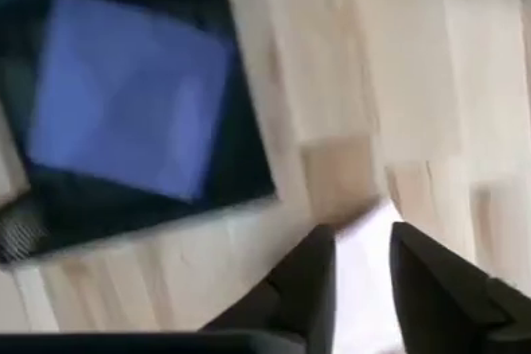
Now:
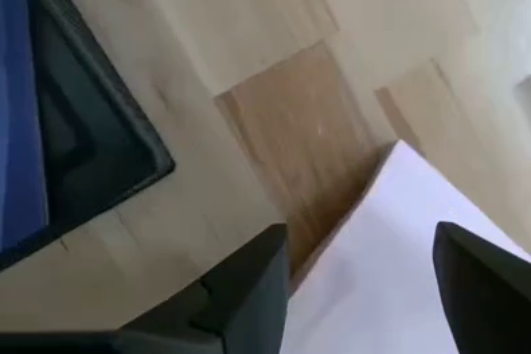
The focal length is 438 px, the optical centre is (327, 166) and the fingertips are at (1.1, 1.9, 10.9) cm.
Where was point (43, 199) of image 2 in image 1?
[206, 186]
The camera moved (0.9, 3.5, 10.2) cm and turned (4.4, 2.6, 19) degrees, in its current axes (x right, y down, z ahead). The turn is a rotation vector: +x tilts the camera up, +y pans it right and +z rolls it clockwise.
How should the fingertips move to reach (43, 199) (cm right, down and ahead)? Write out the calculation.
Same point in image 1: (206, 186)
Lens distortion: small
With the camera's turn undone = (206, 186) rotated by (-4.4, -2.6, -19) degrees = (202, 262)
Disparity in x = 202 - 43 = 159 px
Pixels from centre = 202 - 327 = -125 px
Depth = (focal length * move right - pixels from centre * move ahead) / disparity = (438 * 0.9 - (-125) * 10.2) / 159 = (394.2 - (-1275)) / 159 = 1669.2 / 159 = 10.5 cm
Right of the camera = (x - centre x) * depth / focal length = (43 - 327) * 10.5 / 438 = -6.8 cm
Down from the camera = (y - centre y) * depth / focal length = (199 - 166) * 10.5 / 438 = 0.8 cm
Offset = (right, down, depth) - fingertips = (-6.8, 0.8, 10.5) - (1.1, 1.9, 10.9) = (-7.9, -1.1, -0.4) cm
Would the fingertips close on that exact spot? no
